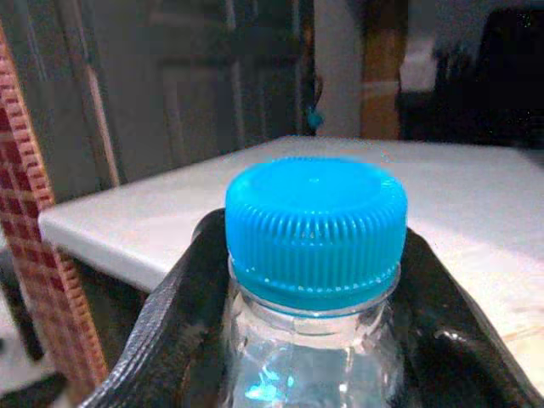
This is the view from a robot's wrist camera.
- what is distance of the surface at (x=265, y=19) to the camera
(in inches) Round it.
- Approximately 39 in.
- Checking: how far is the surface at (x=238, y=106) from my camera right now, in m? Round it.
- Approximately 0.92 m.
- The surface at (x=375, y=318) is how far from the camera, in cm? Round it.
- Approximately 7 cm.
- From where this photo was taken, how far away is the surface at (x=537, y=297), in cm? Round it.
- Approximately 30 cm.
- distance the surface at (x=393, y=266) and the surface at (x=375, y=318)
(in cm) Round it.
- Approximately 1 cm.
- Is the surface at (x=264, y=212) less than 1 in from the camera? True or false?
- False.
